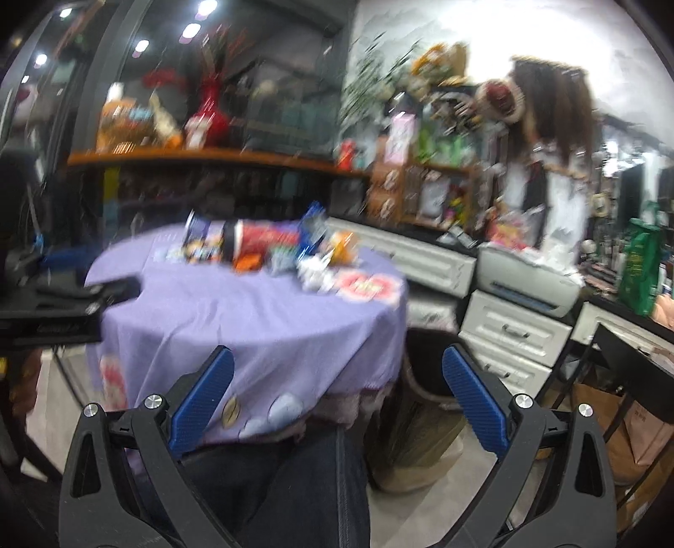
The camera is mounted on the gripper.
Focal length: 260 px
depth check: the surface at [367, 302] beyond the surface at [338, 194]? True or false? -> False
closer one? the surface at [384, 384] / the surface at [432, 169] -> surface at [384, 384]
What is the depth value of the surface at [406, 442] in meters? Number only. -> 0.499
The surface at [406, 442] and the surface at [239, 147]: distance in meters? Number only. -> 1.238
